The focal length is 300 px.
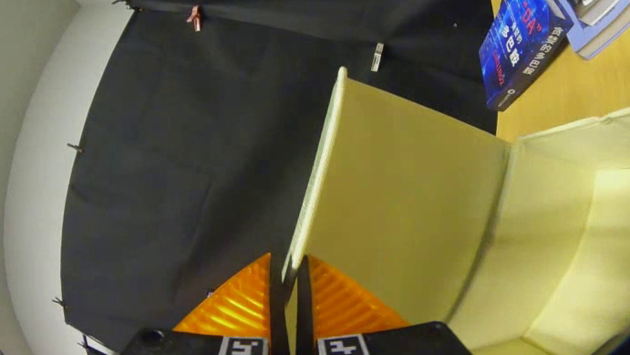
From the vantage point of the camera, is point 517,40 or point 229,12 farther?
point 229,12

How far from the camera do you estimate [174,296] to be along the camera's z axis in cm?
92.4

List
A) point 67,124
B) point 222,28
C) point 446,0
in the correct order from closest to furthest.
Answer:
point 446,0 < point 222,28 < point 67,124

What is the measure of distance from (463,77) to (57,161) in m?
2.305

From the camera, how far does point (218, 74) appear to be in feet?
3.245

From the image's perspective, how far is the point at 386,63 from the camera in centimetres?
93.3

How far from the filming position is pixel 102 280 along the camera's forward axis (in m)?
0.942

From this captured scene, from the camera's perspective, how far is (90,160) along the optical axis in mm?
1009

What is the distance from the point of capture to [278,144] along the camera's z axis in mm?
946

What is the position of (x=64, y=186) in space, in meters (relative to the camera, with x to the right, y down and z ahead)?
(-1.579, 0.144, 1.420)

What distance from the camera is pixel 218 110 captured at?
0.975m

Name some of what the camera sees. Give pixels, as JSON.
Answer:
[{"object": "pale yellow fabric storage box", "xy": [612, 224]}, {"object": "pale yellow fabric lid", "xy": [401, 196]}]

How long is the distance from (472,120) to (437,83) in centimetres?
18.7

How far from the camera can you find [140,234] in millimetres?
951

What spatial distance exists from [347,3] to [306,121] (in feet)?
1.581

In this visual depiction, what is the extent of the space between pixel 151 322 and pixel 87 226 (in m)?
0.521

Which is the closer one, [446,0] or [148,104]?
[446,0]

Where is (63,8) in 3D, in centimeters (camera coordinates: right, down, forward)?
(-208.7, -150.5, 140.0)
